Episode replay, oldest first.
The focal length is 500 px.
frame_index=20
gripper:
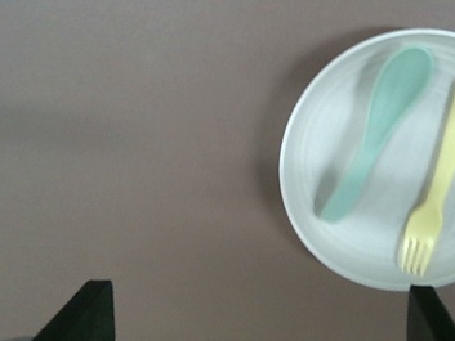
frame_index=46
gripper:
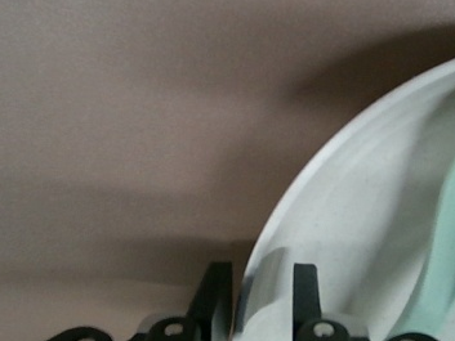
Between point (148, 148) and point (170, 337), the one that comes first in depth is point (170, 337).
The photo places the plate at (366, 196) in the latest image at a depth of 16.8 centimeters.
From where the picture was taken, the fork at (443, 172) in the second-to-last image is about 36.6 centimeters away.
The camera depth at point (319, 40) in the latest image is 15.0 centimeters.
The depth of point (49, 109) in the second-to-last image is 37.9 centimeters.
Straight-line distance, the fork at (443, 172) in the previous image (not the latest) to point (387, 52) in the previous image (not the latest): 10.3 centimeters.
